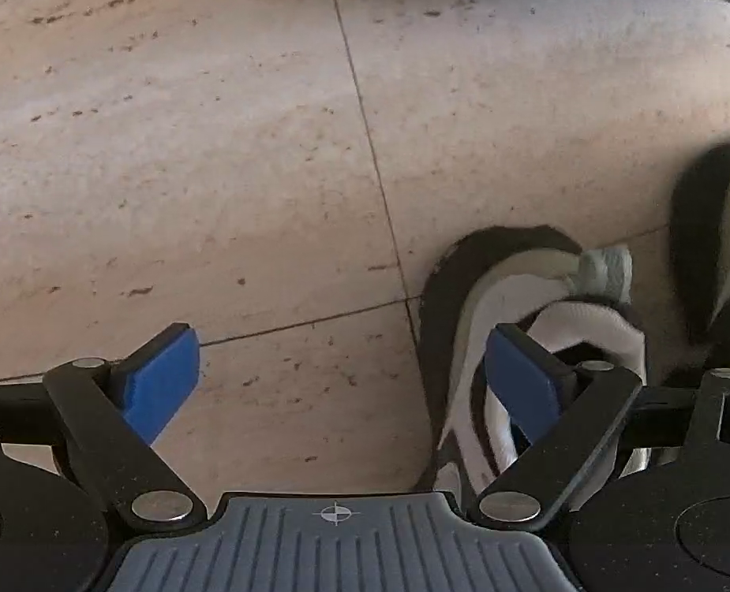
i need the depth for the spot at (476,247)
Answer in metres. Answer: That's 0.263 metres.
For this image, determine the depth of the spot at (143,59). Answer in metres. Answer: 0.257 metres from the camera.
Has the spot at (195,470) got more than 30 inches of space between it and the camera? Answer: no
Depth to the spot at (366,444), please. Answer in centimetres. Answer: Depth: 30.2 centimetres.
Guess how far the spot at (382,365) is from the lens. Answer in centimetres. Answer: About 29.3 centimetres.
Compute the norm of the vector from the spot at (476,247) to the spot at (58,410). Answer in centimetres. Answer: Best guess: 21.0 centimetres.
